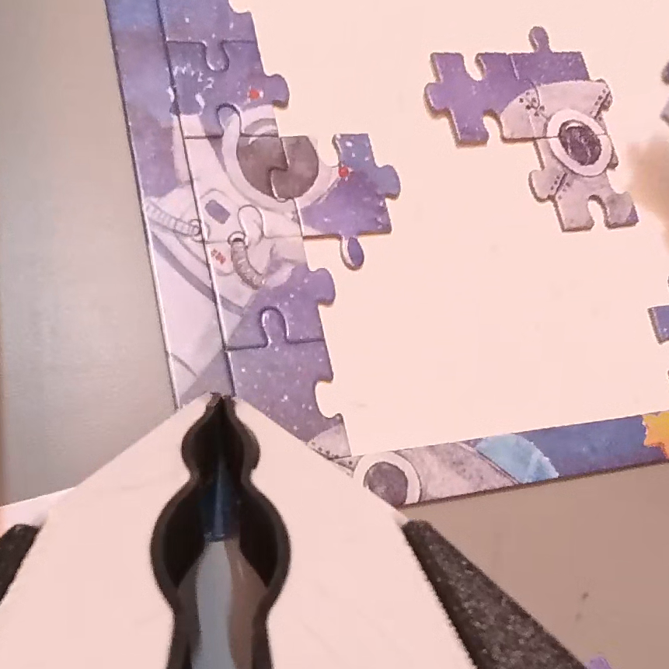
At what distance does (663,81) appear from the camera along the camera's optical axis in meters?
0.26

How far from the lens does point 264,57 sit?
20.6cm

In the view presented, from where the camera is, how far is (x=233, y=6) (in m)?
0.21

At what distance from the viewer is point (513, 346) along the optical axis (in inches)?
7.64

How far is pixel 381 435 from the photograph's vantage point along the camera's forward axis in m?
0.17

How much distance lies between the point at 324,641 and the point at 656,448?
155 millimetres

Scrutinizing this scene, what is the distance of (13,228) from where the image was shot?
0.16 m

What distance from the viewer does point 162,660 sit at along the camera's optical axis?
6.5 cm

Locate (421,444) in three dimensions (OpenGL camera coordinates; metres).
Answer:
(0.022, -0.031, -0.172)

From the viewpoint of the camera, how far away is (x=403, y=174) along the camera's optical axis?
0.21 metres

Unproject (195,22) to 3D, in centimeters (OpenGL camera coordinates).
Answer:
(-4.3, 8.8, -20.2)

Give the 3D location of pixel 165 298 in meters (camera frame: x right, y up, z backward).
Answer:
(-0.045, 0.008, -0.164)

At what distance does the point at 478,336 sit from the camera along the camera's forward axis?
192mm
